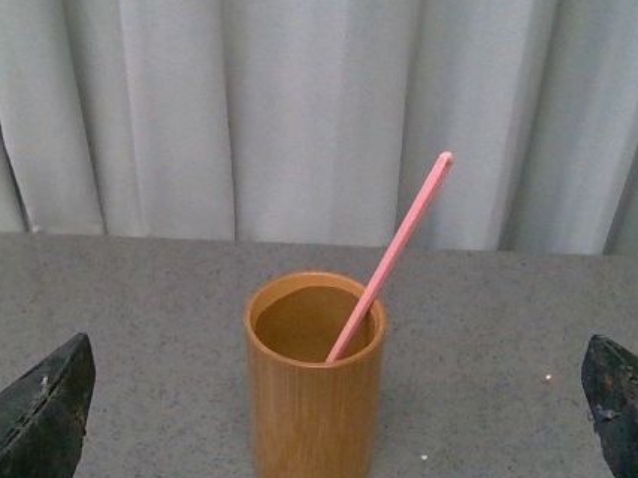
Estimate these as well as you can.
**Who's closer to the camera, the holder at <316, 410> or the surface at <534, 29>? Reply in plain English.**
The holder at <316, 410> is nearer.

**Who's closer to the camera, the surface at <529, 374> or the surface at <457, 238>? Reply in plain English.**
The surface at <529, 374> is nearer.

**Who's closer to the camera, the surface at <142, 236> or the surface at <197, 61>? Reply in plain English.**
The surface at <197, 61> is nearer.

**Who's closer to the camera, the surface at <532, 456> or the surface at <628, 138>? Reply in plain English.**
The surface at <532, 456> is nearer.

